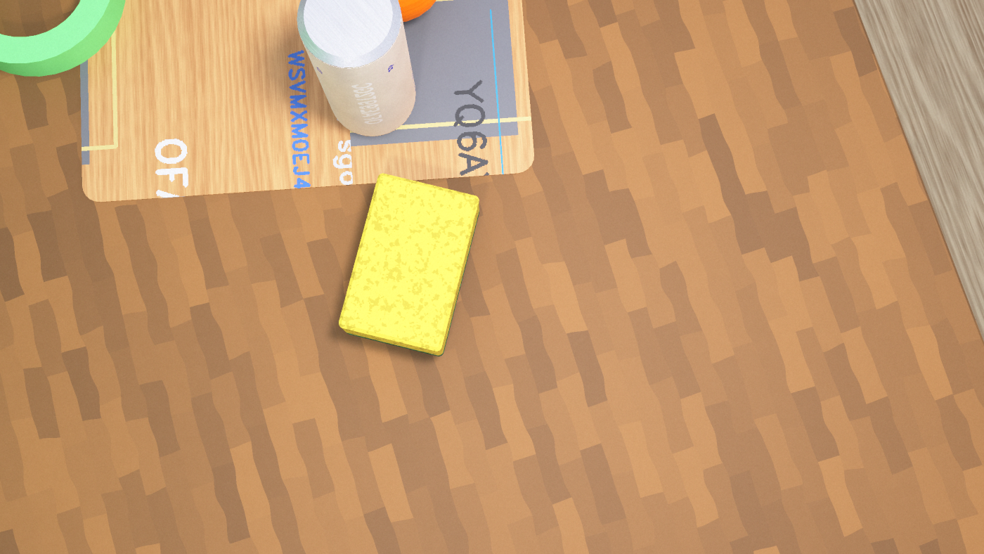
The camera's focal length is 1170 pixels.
Input: Give me the depth of the sponge located at 410,264.
Output: 673 millimetres
Input: The can located at 360,61 or the point at 780,472: which one is nearer the camera?
Output: The can located at 360,61
Input: Kindly provide the distance between the point at 780,472 and the sponge located at 410,264.
Output: 250 millimetres
Input: What depth does the camera see the point at 394,18 at?
Output: 594 millimetres
Input: Depth estimate for the point at 340,106, please.
Output: 668 millimetres
